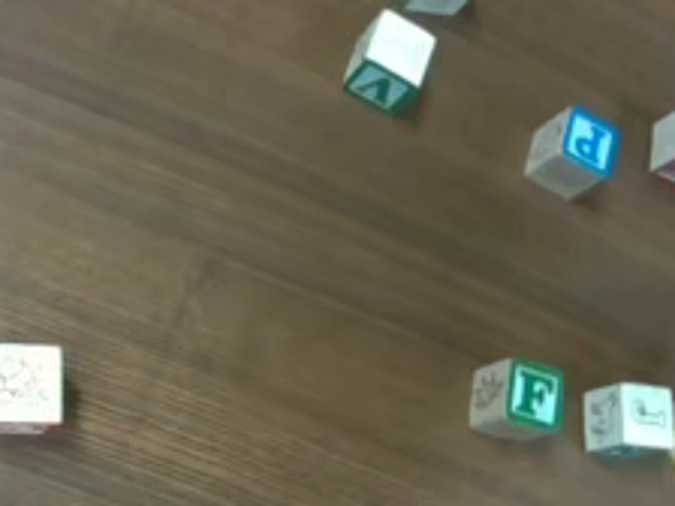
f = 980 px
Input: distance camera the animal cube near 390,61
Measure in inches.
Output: about 17.9 inches
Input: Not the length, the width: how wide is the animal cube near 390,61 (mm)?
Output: about 36 millimetres
